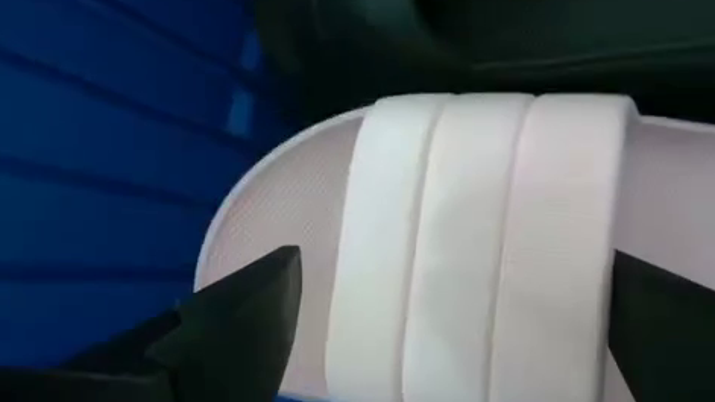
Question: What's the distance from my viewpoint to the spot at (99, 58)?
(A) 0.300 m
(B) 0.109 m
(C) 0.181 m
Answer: C

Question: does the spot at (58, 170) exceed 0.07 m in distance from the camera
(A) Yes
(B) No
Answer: A

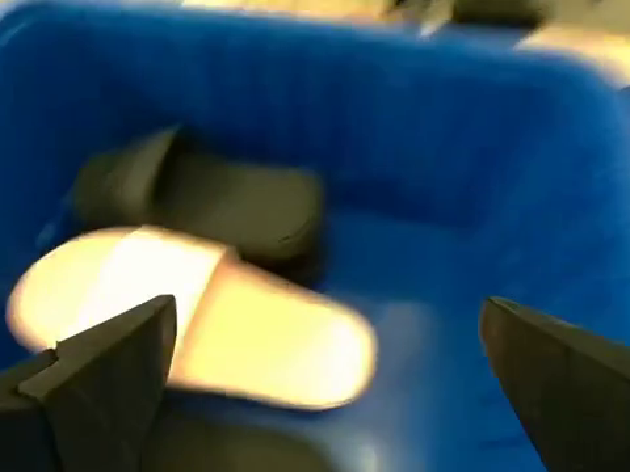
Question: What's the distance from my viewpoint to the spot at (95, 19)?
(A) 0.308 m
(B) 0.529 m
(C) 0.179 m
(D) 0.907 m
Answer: A

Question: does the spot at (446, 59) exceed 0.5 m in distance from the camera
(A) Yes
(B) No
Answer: B

